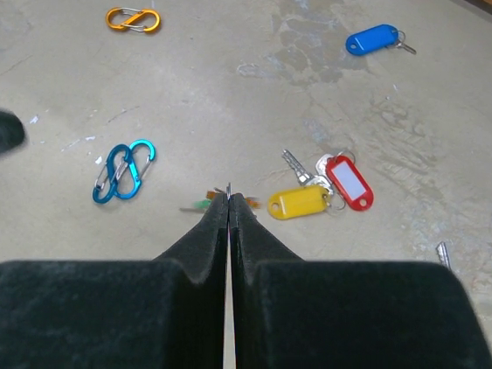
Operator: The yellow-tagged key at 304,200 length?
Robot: 5.0 centimetres
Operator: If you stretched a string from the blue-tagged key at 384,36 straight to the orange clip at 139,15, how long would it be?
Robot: 22.3 centimetres
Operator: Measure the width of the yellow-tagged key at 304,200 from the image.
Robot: 2.1 centimetres
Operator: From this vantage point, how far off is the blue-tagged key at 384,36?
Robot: 30.5 centimetres
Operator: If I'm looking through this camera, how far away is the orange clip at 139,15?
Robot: 31.5 centimetres
